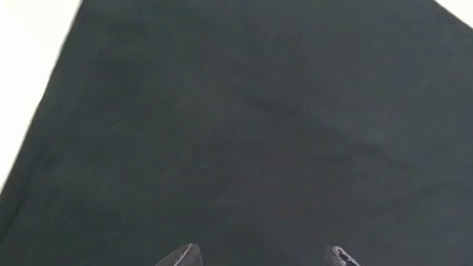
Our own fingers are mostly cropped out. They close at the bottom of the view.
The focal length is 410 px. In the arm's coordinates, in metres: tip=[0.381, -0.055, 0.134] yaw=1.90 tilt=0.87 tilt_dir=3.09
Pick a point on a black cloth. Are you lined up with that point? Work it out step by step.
Black cloth: at (260, 99)
Spot straight below the gripper: (191, 216)
Gap right in the image ≈ 0.046 m
Gap up in the image ≈ 0.076 m
Image right, in the arm's axes = (cos(yaw), sin(yaw)) = (cos(1.90), sin(1.90)) = (-0.323, 0.946)
Image up, in the arm's axes = (-sin(yaw), cos(yaw)) = (-0.946, -0.323)
Move = gap right × image right + gap up × image up = 0.046 × (-0.323, 0.946) + 0.076 × (-0.946, -0.323) = (-0.087, 0.019) m
Goal = tip + move = (0.381, -0.055) + (-0.087, 0.019) = (0.294, -0.036) m
Distance to move = √((-0.087)² + 0.019²) = 0.089 m
Lined up (within 0.02 m)? 0.089 ≥ 0.02, so no
